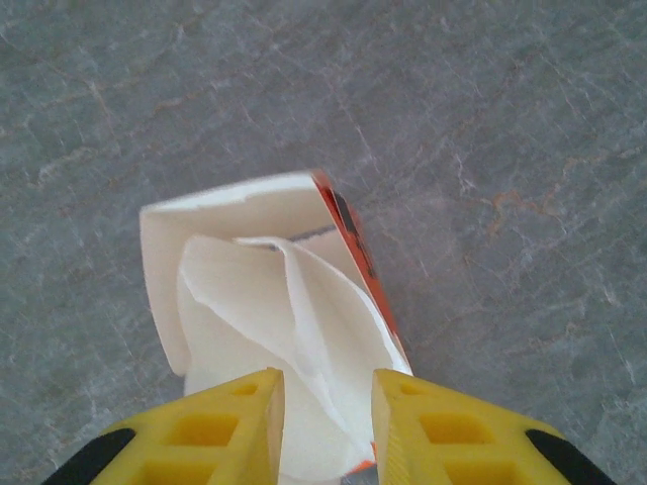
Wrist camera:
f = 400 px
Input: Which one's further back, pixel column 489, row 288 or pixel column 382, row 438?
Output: Pixel column 489, row 288
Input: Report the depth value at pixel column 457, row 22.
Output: Around 252 mm
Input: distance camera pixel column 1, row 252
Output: Around 244 mm
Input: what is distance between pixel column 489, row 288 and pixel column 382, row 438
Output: Around 170 mm
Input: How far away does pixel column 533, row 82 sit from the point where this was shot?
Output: Around 244 mm
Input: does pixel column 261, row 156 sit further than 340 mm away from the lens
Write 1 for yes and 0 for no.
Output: 0
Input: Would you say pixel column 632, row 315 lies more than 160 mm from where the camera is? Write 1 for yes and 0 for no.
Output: 1
